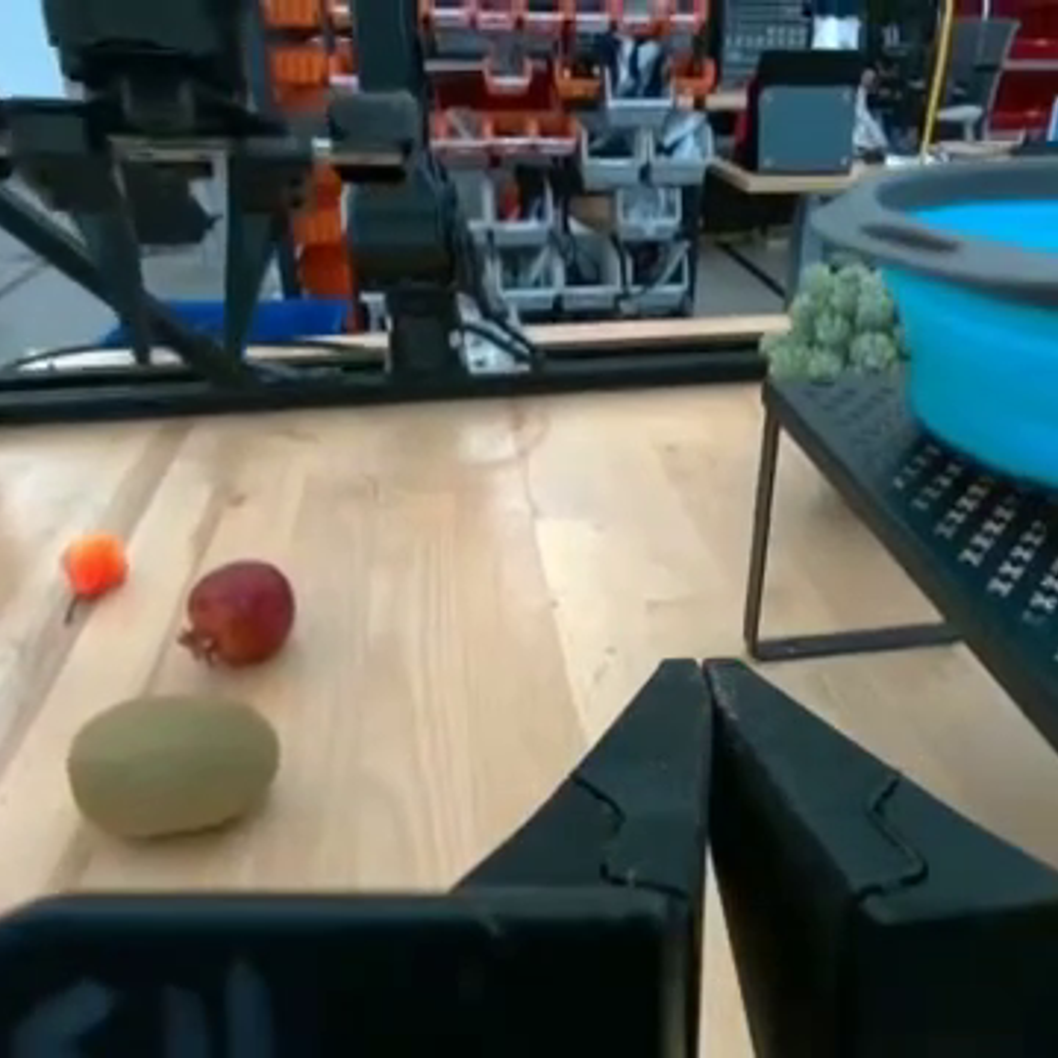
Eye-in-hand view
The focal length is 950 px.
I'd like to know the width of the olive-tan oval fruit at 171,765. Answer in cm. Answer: ~5 centimeters
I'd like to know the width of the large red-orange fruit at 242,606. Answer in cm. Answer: ~5 centimeters
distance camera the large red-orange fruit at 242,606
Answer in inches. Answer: ~17 inches
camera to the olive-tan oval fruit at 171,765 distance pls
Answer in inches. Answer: ~13 inches
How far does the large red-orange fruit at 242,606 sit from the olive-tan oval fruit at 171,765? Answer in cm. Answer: ~11 centimeters
